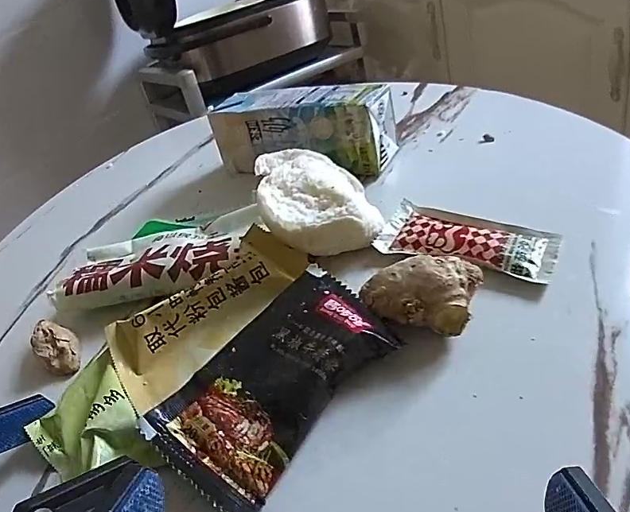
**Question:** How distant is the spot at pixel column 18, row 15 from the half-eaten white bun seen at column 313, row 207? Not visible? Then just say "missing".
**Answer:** approx. 102.5 centimeters

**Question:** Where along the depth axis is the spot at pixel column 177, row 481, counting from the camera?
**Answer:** approx. 15.9 centimeters

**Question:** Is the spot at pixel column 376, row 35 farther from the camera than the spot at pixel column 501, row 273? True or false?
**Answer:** true

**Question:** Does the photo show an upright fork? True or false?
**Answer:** false

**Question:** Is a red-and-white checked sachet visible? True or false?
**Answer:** true

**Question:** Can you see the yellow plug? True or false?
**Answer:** false

